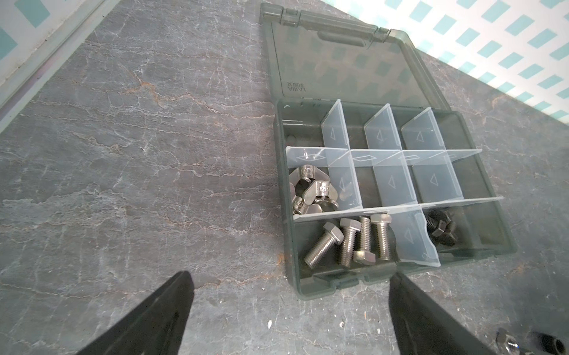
In the frame, which way do you look from the box near (366, 121) to find the hinged-open lid: down or up?
(1) down (2) up
=> (2) up
Is the hinged-open lid to be moved right or left in the image to line up with the gripper, which stays still?
(1) right (2) left
=> (2) left
Is the box near (366, 121) to the right of the fingers?
(1) Yes (2) No
=> (1) Yes
